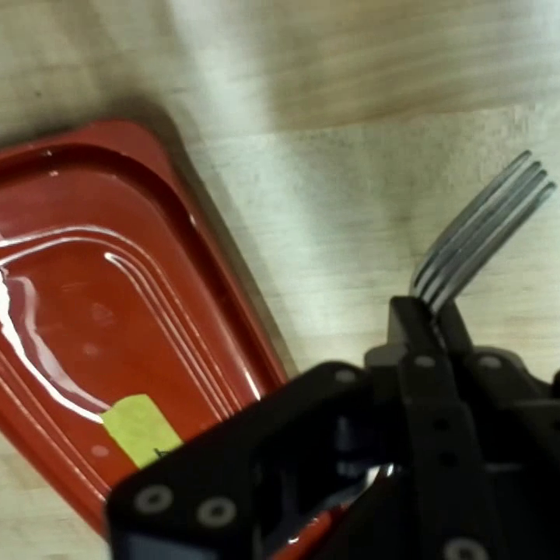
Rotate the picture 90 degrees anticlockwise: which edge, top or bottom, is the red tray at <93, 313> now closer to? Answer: bottom
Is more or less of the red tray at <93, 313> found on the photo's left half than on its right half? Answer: more
